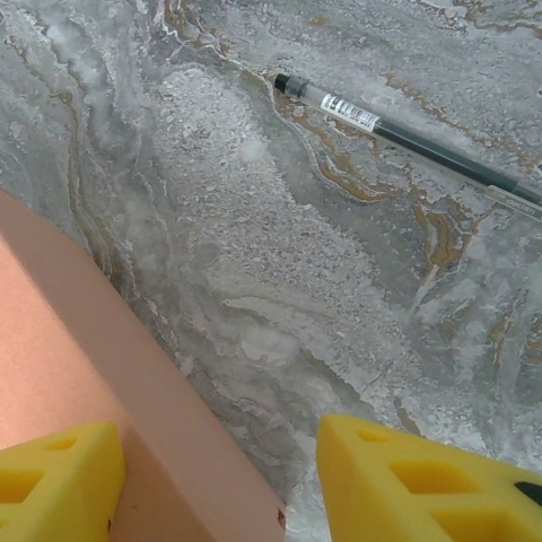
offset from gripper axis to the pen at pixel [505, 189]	right: 121 mm, up: 26 mm
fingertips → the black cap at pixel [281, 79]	174 mm
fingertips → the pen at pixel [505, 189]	164 mm
